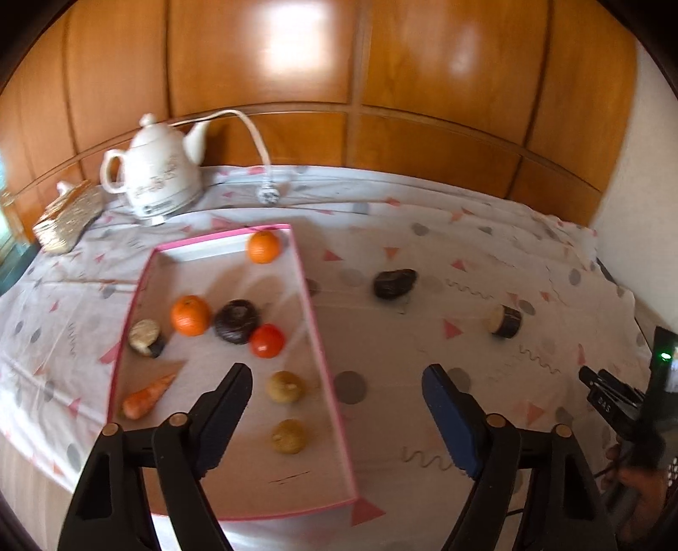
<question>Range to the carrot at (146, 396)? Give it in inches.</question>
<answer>Looks like 6.4 inches.</answer>
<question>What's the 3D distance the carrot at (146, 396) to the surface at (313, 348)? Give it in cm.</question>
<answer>I get 15.6 centimeters.</answer>
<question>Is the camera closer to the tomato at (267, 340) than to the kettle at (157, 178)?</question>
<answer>Yep</answer>
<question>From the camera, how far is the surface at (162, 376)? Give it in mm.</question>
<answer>I'd say 193 millimeters.</answer>
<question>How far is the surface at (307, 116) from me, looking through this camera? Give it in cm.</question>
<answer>I'd say 40.5 centimeters.</answer>
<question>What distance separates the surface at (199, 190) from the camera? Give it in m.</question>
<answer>The depth is 0.420 meters.</answer>
